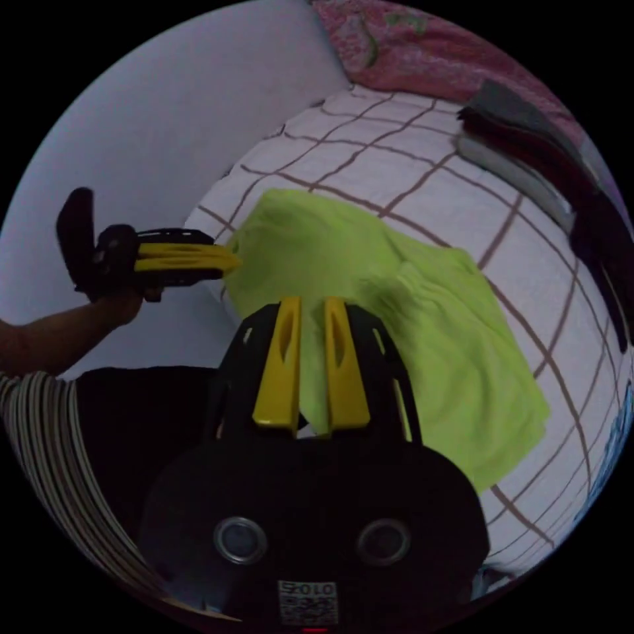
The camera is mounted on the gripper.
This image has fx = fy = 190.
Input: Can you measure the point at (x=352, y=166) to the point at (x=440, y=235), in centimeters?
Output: 21.1 centimetres.
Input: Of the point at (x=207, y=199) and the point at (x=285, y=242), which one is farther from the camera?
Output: The point at (x=207, y=199).
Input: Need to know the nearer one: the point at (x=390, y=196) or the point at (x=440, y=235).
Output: The point at (x=440, y=235).
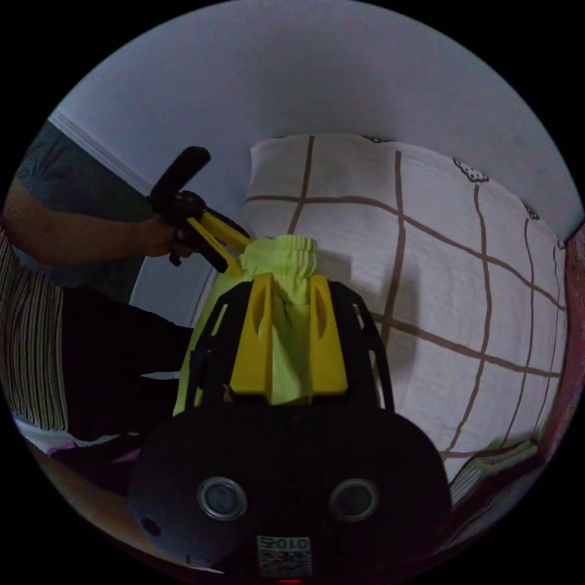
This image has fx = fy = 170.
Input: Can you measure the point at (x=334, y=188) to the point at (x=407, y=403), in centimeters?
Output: 34.2 centimetres.
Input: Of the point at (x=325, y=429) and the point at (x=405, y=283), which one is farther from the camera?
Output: The point at (x=405, y=283).
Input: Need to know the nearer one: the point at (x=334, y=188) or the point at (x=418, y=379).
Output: The point at (x=418, y=379).
